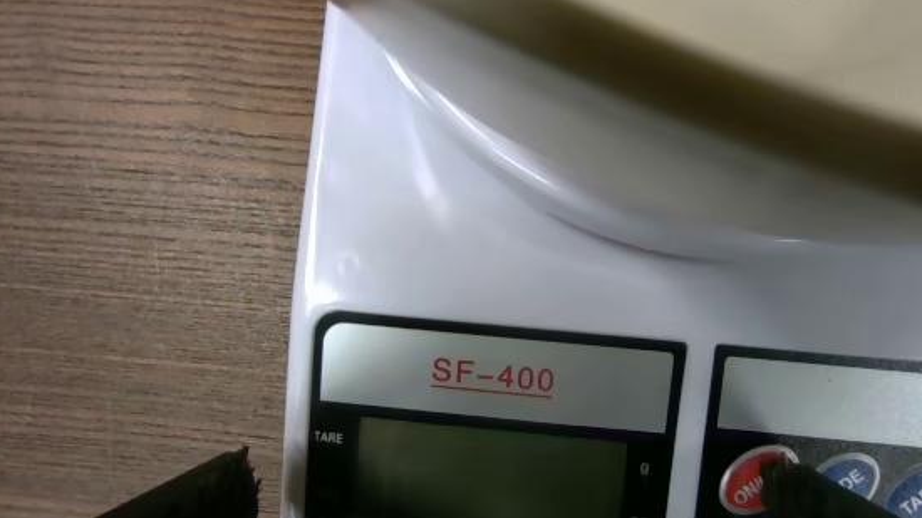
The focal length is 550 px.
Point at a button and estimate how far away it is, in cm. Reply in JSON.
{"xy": [750, 485], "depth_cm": 9.9}
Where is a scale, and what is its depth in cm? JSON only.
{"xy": [485, 260], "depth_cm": 10.0}
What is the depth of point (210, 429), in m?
0.124
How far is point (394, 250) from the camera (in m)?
0.101
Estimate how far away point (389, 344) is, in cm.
10.1
